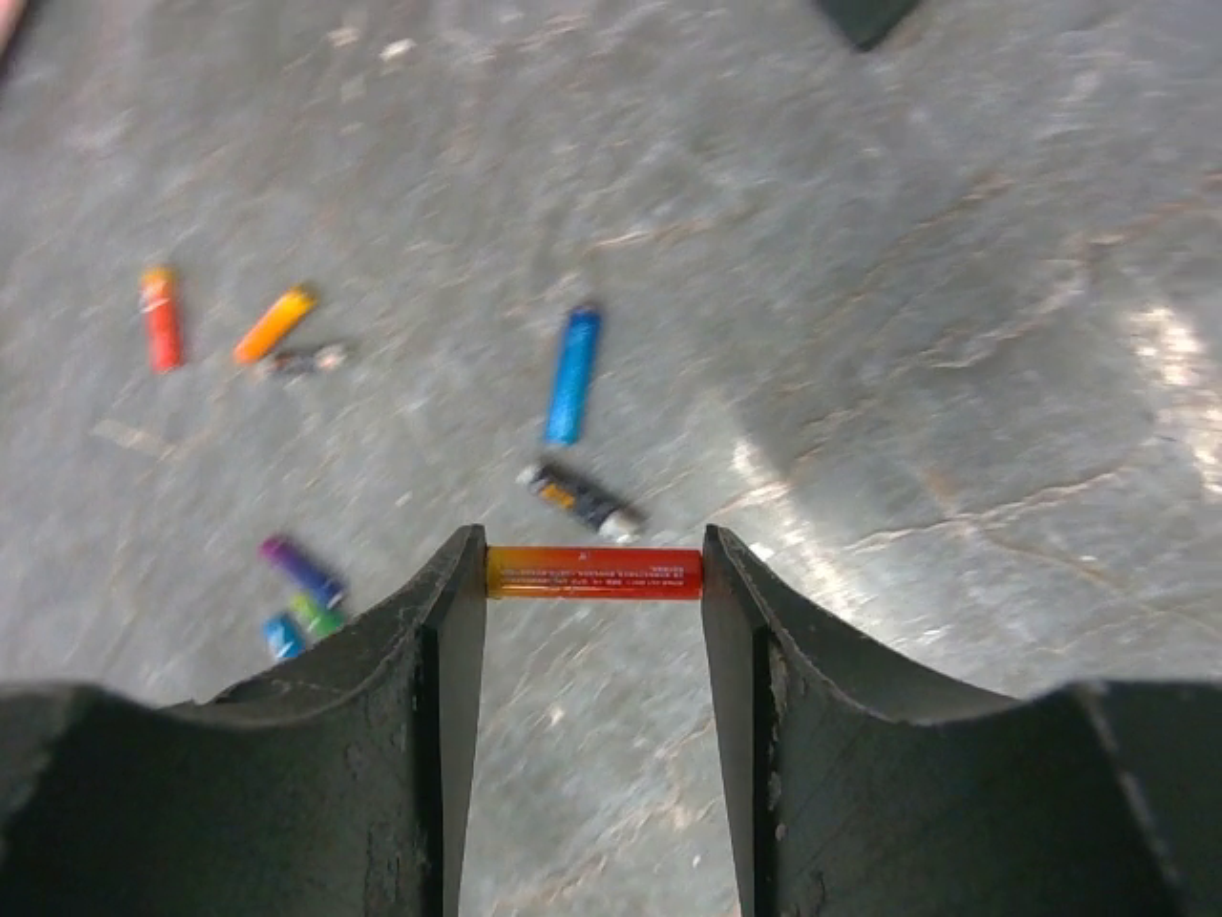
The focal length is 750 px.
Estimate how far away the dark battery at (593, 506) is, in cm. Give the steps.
True size ~ 4.2 cm
Edge pixels: (530, 466), (638, 534)
Apparent size = sqrt((638 - 530)**2 + (534 - 466)**2) = 128 px
Depth = focal length * true size / apparent size = 750 * 4.2 / 128 = 24.6 cm
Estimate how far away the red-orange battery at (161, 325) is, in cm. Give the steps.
True size ~ 4.4 cm
Edge pixels: (154, 269), (167, 371)
Apparent size = sqrt((167 - 154)**2 + (371 - 269)**2) = 103 px
Depth = focal length * true size / apparent size = 750 * 4.4 / 103 = 32.0 cm
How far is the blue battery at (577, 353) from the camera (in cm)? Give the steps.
True size ~ 4.5 cm
Edge pixels: (559, 444), (588, 302)
Apparent size = sqrt((588 - 559)**2 + (444 - 302)**2) = 145 px
Depth = focal length * true size / apparent size = 750 * 4.5 / 145 = 23.3 cm
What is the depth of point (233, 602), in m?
0.34
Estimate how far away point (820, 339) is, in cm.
20.0
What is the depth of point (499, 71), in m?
0.23
